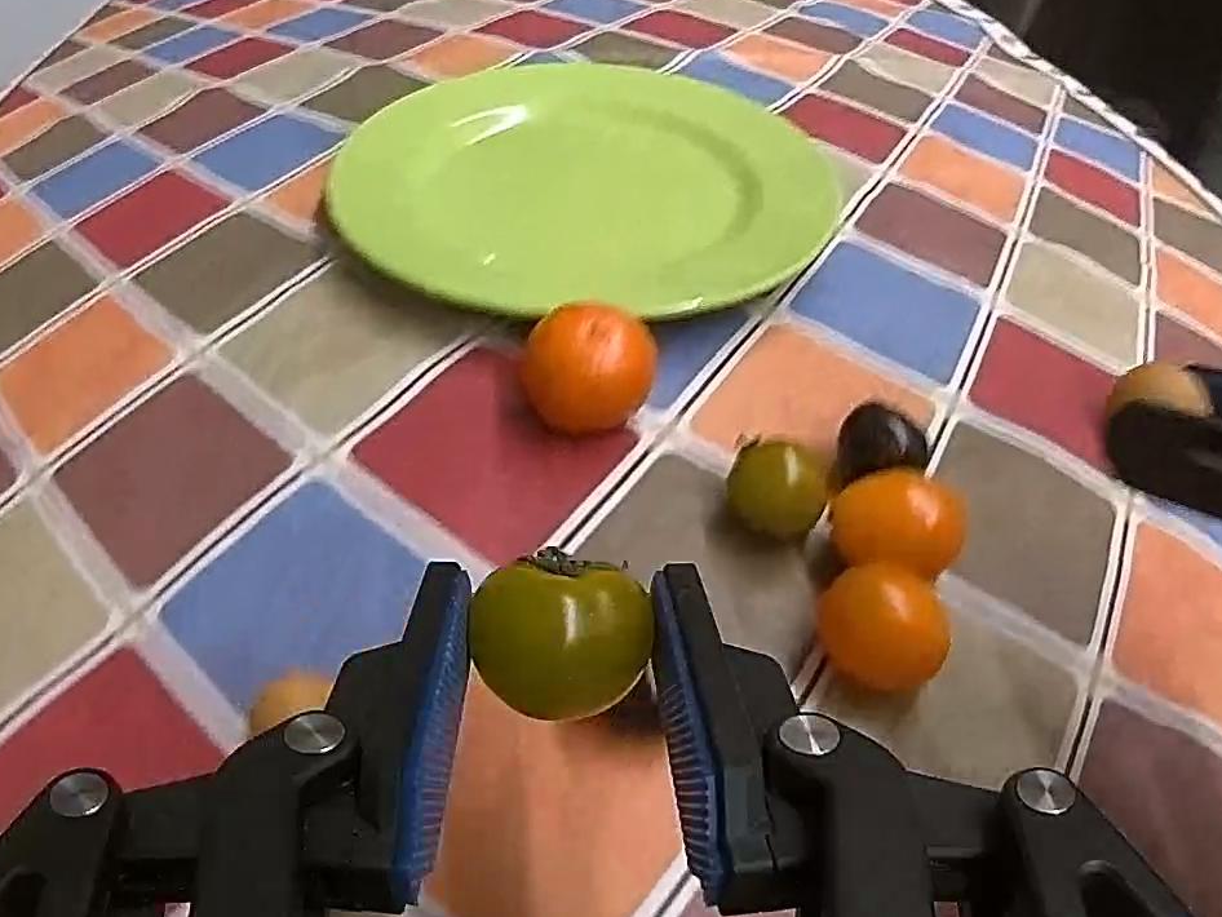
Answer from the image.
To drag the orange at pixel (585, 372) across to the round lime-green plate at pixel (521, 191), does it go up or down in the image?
up

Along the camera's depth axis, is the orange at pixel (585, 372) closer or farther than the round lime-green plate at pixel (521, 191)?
closer

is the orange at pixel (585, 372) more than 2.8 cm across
yep

